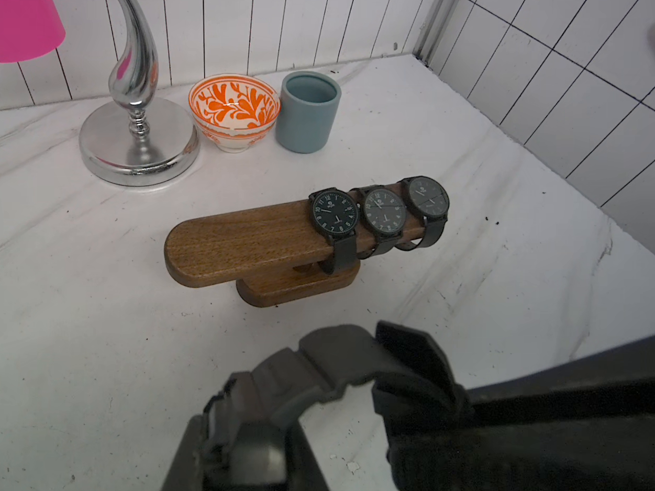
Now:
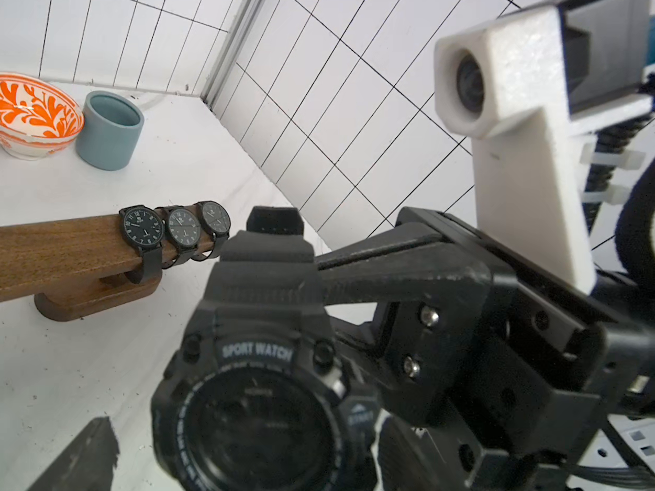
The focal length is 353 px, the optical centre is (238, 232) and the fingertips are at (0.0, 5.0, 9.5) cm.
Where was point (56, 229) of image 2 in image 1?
[247, 218]
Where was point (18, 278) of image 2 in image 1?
[214, 266]
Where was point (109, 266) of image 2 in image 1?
[297, 255]
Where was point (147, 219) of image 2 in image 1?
[339, 203]
